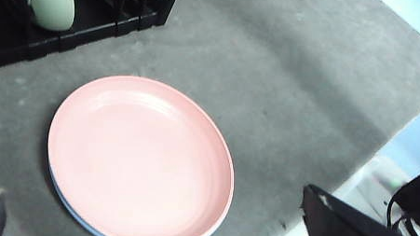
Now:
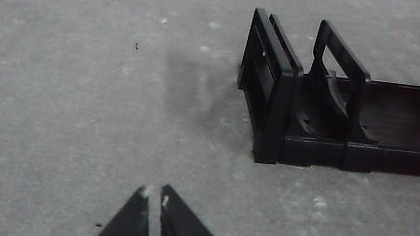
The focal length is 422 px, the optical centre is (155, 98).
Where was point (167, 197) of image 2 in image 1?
on the gripper
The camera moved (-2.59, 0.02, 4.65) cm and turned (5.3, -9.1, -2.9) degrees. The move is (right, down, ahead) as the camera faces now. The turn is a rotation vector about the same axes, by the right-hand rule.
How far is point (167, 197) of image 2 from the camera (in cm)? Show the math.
Match in image 1: it moves with the camera, so can't triangulate
Estimated depth ≈ 11.3 cm
